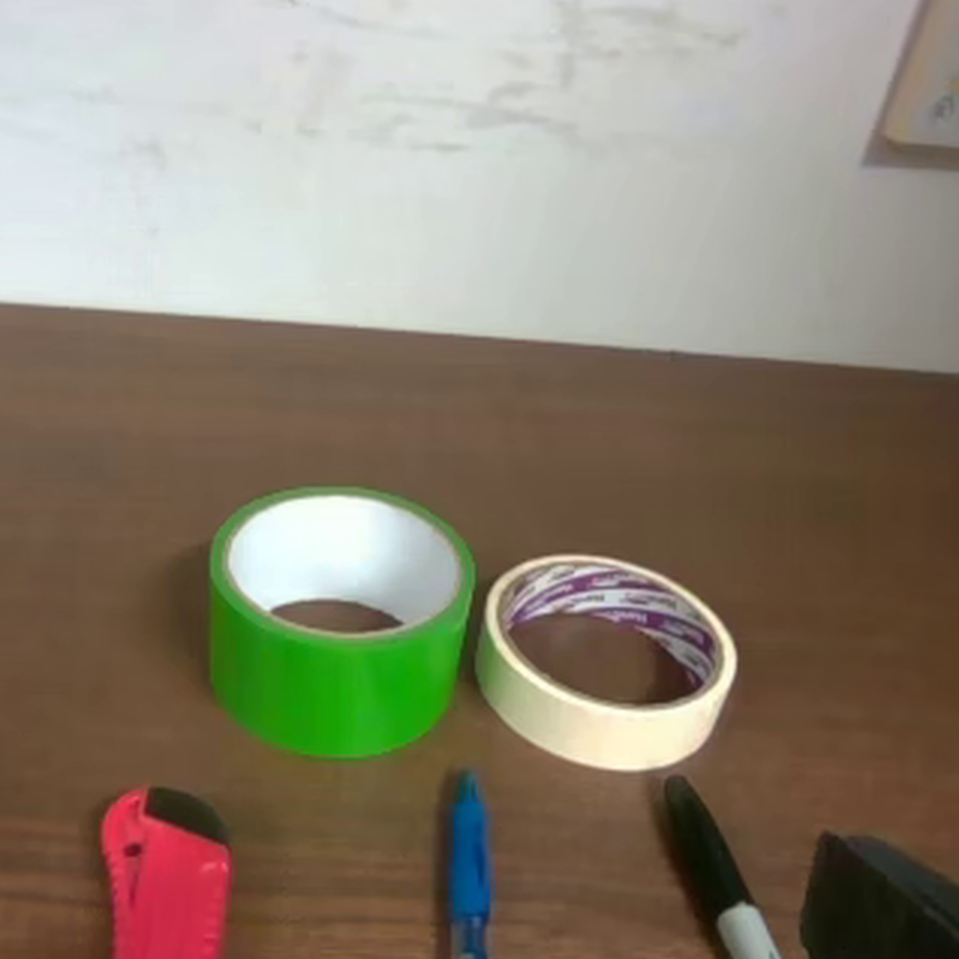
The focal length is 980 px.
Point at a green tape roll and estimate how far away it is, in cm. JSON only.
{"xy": [341, 692], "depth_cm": 30.6}
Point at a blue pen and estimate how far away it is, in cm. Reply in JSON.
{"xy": [467, 873], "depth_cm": 27.9}
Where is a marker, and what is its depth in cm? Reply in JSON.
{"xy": [707, 870], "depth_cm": 29.1}
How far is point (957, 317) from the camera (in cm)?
62.2
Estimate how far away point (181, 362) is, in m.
0.554
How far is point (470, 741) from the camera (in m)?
0.335
